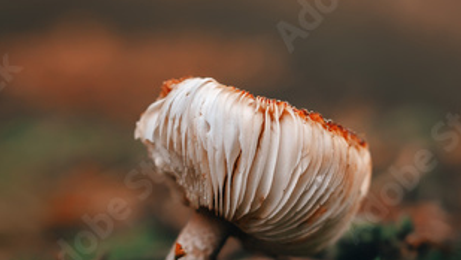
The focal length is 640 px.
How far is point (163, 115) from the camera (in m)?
0.165
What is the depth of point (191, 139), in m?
0.160
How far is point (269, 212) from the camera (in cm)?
16.9
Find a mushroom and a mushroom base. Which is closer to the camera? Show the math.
Mushroom: pixel (251, 174), depth ≈ 16.2 cm
Mushroom base: pixel (196, 253), depth ≈ 18.4 cm
Compare the depths: 16.2 < 18.4
Closer to the camera: mushroom
